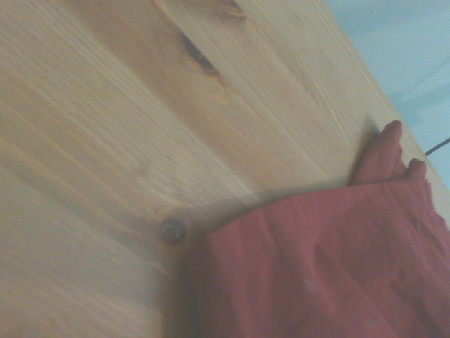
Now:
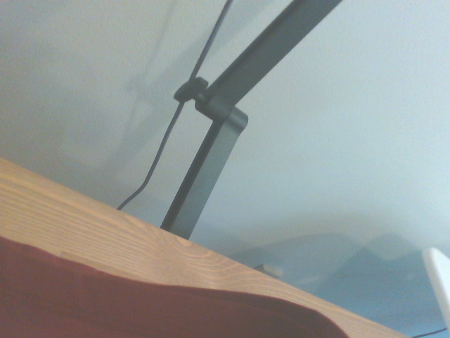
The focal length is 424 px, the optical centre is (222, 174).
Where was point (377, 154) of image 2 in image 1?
out of view
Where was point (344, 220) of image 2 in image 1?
out of view
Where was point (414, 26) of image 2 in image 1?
out of view
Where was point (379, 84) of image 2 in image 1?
out of view
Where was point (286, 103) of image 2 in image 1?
out of view
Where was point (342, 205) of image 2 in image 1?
out of view
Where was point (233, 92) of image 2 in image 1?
out of view
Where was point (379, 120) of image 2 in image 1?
out of view
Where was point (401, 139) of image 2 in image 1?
out of view
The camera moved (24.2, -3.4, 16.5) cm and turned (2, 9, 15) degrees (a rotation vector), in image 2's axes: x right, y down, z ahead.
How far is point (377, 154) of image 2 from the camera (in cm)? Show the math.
In image 1: out of view, so can't triangulate
Estimated depth ≈ 69.7 cm
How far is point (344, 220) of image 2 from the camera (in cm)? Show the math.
In image 1: out of view, so can't triangulate
Estimated depth ≈ 82.4 cm
